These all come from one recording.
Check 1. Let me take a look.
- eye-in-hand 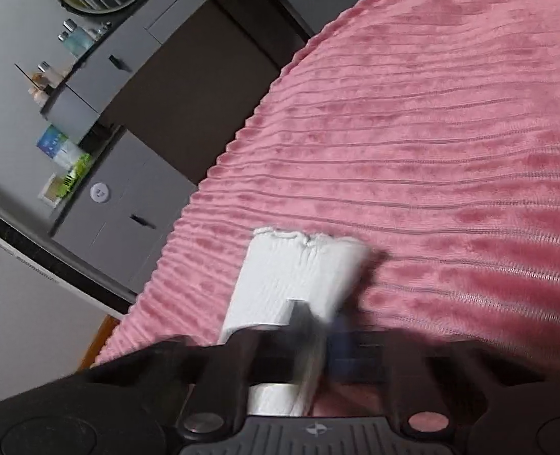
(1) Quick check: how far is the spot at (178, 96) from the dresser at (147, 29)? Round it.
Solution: 53 cm.
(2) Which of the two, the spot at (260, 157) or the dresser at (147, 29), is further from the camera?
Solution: The dresser at (147, 29).
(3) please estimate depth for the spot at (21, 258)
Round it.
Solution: 113 cm.
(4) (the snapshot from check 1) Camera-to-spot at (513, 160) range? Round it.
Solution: 14 cm.
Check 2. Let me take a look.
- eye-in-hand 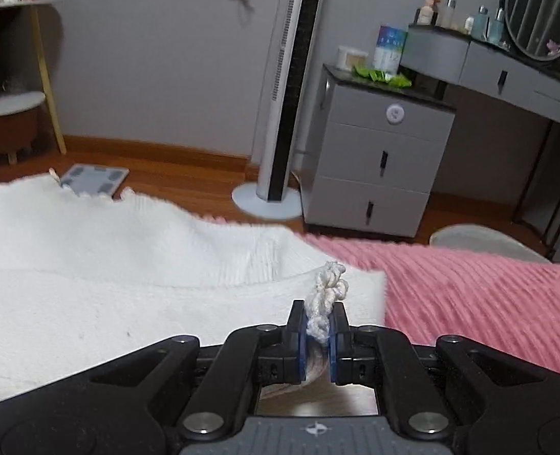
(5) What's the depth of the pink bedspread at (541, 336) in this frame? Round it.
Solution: 23 cm.
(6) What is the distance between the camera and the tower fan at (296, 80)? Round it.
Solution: 124 cm.
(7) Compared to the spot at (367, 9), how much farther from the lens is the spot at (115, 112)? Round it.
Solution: 30 cm.
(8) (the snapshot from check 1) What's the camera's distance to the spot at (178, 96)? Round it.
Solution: 159 cm.
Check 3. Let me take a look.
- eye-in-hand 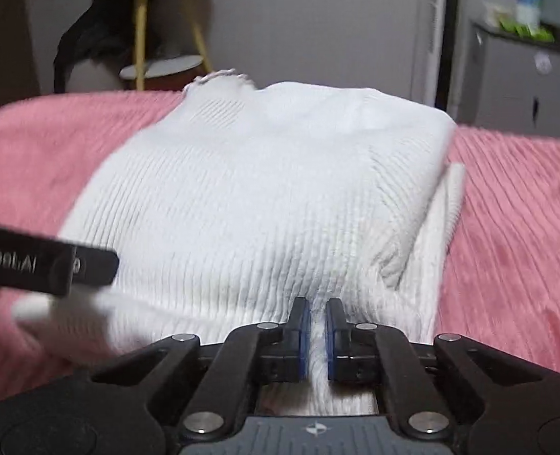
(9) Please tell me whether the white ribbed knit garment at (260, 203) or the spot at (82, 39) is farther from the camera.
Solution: The spot at (82, 39).
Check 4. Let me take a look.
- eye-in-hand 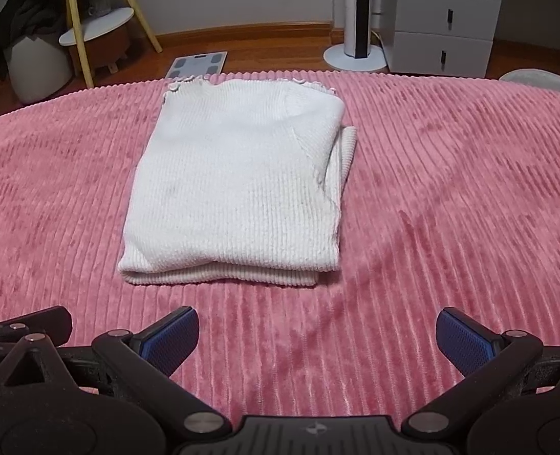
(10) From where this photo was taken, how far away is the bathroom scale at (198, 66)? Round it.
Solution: 164 cm.
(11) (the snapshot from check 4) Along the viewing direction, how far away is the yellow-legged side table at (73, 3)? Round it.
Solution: 126 cm.
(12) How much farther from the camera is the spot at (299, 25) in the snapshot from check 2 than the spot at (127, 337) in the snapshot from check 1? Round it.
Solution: 83 cm.
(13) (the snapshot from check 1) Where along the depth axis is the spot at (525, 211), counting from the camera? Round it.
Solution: 13 cm.
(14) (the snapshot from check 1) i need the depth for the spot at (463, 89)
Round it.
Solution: 19 cm.
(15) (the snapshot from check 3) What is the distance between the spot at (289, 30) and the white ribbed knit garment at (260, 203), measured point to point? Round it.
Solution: 171 cm.
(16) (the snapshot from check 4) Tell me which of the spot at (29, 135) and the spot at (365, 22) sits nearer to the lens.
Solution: The spot at (29, 135).
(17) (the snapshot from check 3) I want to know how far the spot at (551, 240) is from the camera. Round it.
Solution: 20 cm.
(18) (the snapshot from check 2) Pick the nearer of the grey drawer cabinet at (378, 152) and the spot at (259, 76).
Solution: The grey drawer cabinet at (378, 152).
